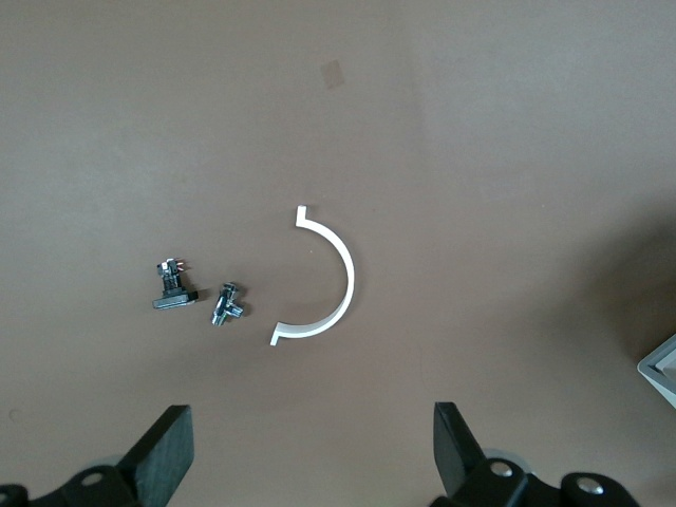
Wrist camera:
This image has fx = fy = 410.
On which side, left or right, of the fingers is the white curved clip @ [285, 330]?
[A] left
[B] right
[A]

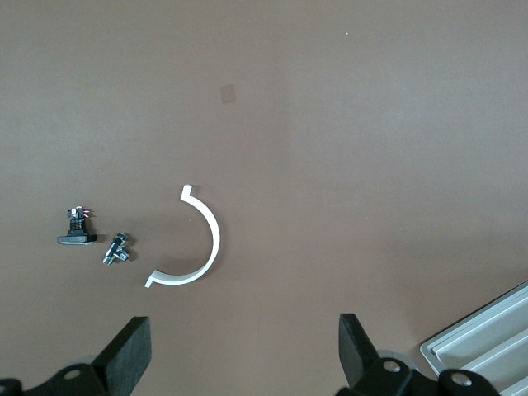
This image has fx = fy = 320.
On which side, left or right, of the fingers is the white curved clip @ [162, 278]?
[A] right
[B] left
[B]

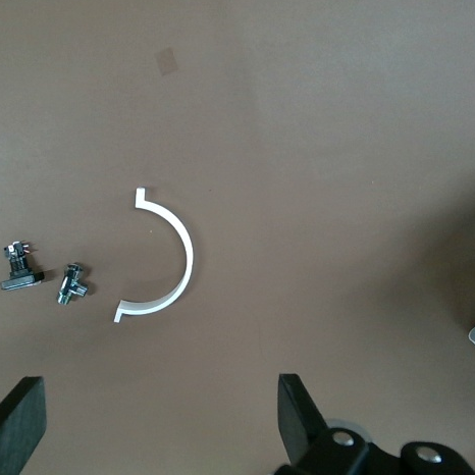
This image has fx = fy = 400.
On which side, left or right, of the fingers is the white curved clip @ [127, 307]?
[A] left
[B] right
[A]

